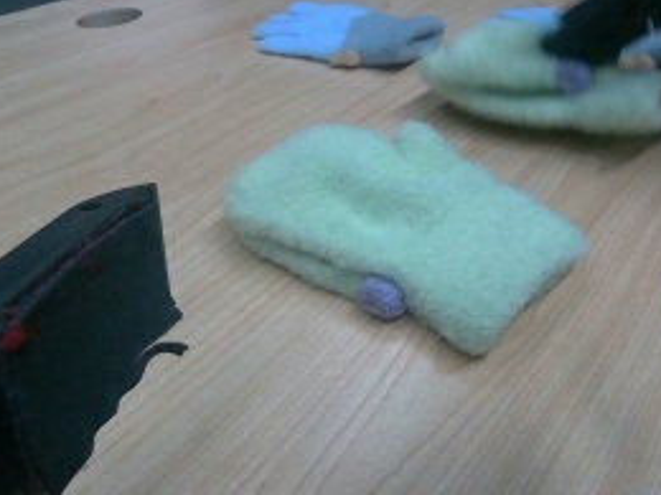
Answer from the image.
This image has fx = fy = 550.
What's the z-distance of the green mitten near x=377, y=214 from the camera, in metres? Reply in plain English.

From the lens, the green mitten near x=377, y=214 is about 0.187 m away.

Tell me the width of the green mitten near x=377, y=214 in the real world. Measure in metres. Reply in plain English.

The real-world width of the green mitten near x=377, y=214 is close to 0.106 m.

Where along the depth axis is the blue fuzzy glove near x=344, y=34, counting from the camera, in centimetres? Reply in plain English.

From where the picture was taken, the blue fuzzy glove near x=344, y=34 is about 35.3 cm away.

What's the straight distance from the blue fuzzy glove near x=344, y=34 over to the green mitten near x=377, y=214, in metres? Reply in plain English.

Between the blue fuzzy glove near x=344, y=34 and the green mitten near x=377, y=214, the distance is 0.199 m.

